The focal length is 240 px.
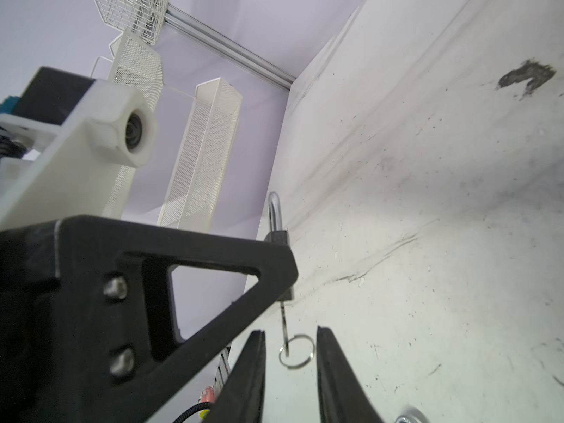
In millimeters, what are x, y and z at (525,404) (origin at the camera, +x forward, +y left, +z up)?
(127, -132, -98)

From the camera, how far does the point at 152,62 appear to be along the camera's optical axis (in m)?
0.46

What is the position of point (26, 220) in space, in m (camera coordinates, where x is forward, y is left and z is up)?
(0.092, 0.096, -0.003)

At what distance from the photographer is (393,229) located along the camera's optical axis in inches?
9.15

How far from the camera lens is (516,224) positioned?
14.7cm

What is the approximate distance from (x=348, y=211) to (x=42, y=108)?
10.91 inches

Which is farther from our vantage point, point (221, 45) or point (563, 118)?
point (221, 45)

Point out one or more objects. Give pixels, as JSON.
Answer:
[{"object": "key ring", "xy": [296, 351]}]

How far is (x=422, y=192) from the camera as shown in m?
0.21

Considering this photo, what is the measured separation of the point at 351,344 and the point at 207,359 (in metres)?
0.21

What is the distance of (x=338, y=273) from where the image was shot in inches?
11.45

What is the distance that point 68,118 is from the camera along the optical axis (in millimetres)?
104

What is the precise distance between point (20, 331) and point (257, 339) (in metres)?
0.07

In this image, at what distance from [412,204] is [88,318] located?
23.6 cm

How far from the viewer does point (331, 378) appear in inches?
2.71

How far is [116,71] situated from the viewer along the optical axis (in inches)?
16.60

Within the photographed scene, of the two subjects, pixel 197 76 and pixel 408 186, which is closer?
pixel 408 186

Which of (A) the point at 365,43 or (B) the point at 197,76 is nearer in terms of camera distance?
(A) the point at 365,43
